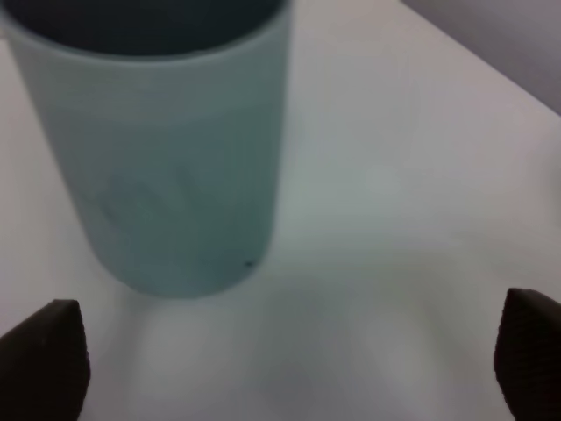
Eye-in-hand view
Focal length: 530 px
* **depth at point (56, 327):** 4 inches
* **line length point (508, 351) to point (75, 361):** 4 inches
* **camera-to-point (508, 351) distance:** 5 inches
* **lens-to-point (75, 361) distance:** 4 inches
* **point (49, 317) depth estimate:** 4 inches
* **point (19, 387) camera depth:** 3 inches
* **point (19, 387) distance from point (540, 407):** 4 inches
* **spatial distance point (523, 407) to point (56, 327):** 4 inches
